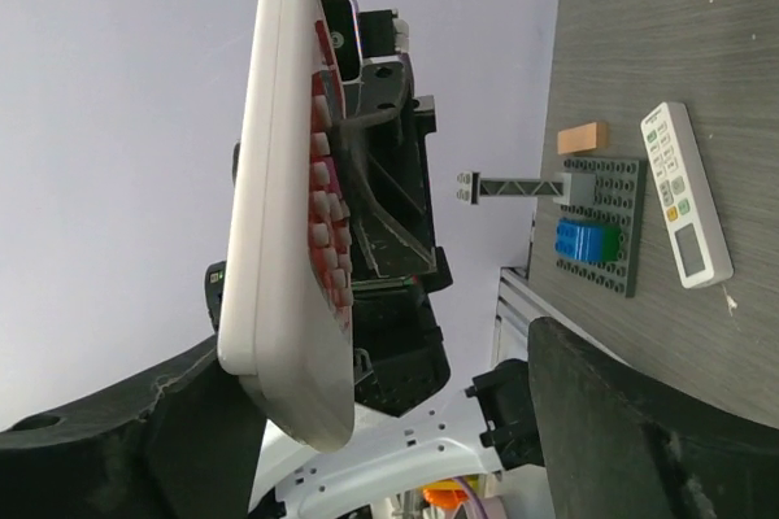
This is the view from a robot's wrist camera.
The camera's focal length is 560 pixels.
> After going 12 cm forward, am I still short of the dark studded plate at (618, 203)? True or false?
True.
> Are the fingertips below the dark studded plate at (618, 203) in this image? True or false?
True.
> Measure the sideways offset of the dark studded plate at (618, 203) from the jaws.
19.4 cm to the right.
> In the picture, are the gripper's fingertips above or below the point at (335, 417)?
Above.
